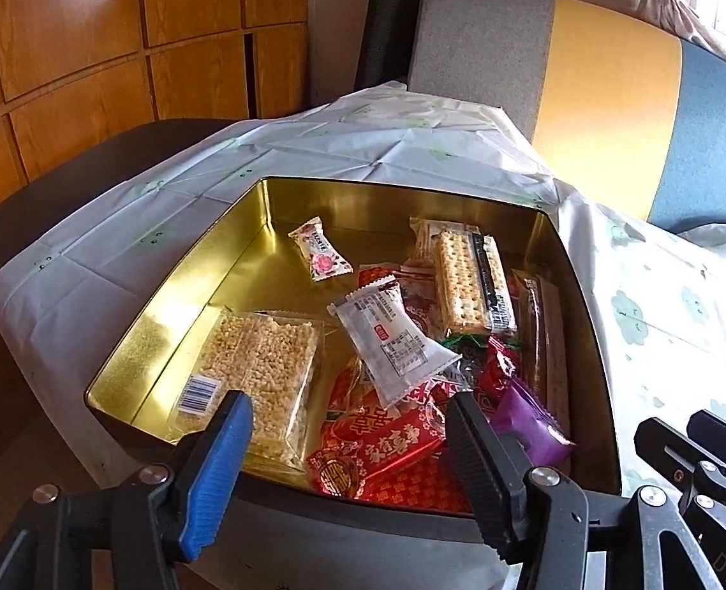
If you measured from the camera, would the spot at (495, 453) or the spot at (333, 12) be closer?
spot at (495, 453)
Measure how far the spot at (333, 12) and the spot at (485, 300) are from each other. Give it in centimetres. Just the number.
143
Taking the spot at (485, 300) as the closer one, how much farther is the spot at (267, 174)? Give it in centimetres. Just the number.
23
